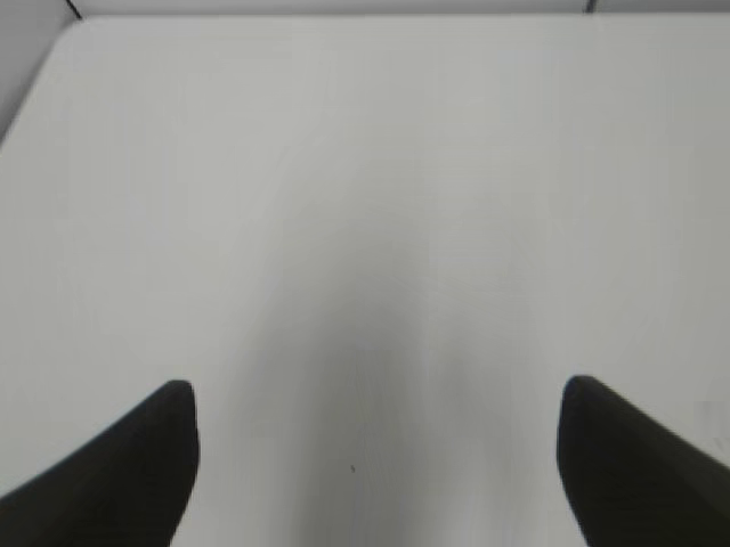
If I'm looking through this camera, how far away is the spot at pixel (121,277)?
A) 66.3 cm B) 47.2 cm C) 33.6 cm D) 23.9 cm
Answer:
C
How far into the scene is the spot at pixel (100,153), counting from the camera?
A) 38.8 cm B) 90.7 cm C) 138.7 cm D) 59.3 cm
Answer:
A
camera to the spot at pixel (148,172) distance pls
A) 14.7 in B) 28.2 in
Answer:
A
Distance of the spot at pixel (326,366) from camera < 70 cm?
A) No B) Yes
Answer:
B
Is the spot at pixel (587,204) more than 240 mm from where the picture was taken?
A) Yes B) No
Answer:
A
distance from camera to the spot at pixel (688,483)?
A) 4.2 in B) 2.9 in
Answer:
B
